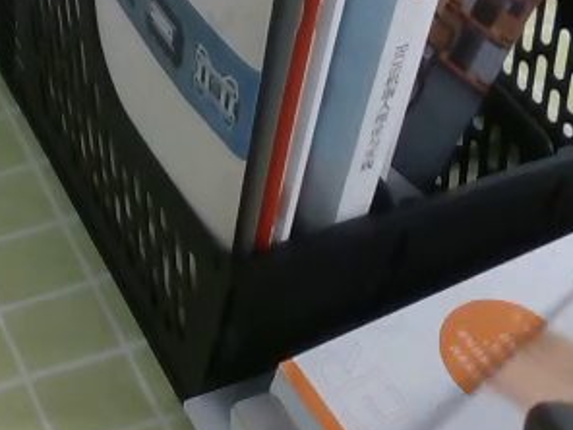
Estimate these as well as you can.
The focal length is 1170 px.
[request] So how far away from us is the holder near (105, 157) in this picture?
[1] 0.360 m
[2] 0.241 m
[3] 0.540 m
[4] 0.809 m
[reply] [3]
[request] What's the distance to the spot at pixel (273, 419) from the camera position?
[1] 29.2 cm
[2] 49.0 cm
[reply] [2]
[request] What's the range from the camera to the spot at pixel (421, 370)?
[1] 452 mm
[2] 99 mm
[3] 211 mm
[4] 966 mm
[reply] [1]
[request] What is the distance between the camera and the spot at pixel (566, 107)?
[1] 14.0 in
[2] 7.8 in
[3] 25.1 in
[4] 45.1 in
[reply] [3]
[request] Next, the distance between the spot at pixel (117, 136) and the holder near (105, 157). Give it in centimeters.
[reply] 2.5 cm
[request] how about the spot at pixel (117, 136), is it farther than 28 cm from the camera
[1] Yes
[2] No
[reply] [1]
